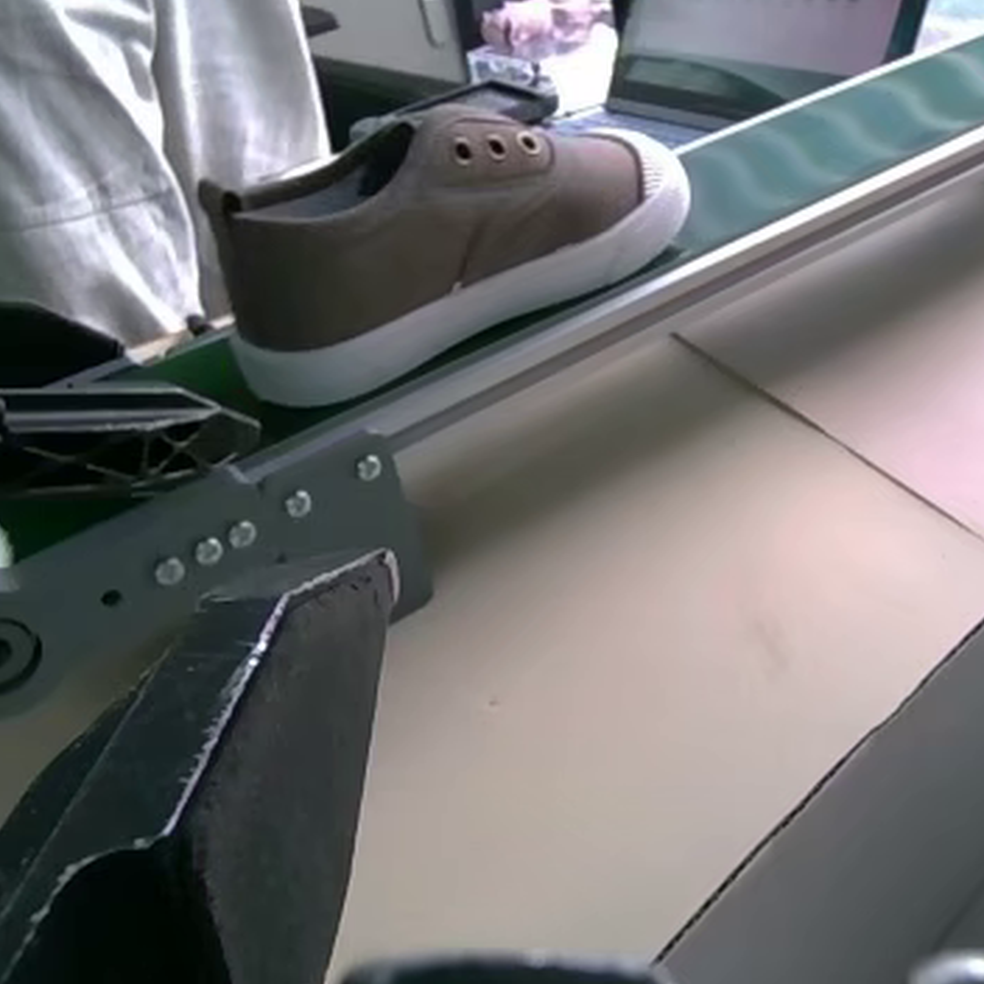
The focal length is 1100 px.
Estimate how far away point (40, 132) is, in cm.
71.2
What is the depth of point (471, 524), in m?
0.389
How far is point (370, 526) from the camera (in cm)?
31.5
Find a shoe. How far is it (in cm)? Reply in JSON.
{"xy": [462, 222], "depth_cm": 30.1}
